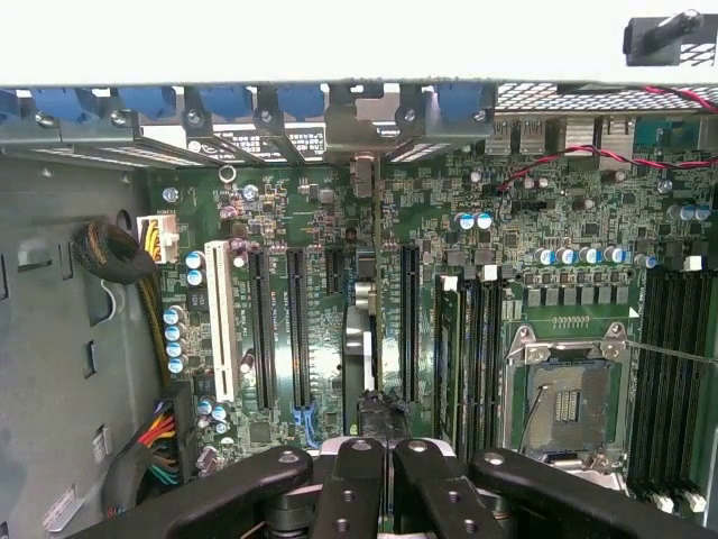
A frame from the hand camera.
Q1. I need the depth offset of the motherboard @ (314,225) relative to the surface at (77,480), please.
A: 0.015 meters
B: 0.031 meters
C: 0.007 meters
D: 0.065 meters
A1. D

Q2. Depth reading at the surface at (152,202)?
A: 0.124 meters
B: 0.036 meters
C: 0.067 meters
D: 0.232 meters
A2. D

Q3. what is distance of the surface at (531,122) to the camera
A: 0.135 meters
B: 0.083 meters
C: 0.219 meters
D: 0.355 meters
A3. C

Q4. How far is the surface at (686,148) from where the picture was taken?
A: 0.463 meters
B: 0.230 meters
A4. B

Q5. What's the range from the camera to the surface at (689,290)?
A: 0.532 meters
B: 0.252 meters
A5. B

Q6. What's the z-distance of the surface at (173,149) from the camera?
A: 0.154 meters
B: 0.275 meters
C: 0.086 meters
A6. A

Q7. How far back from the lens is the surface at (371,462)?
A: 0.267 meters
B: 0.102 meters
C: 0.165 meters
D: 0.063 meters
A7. B

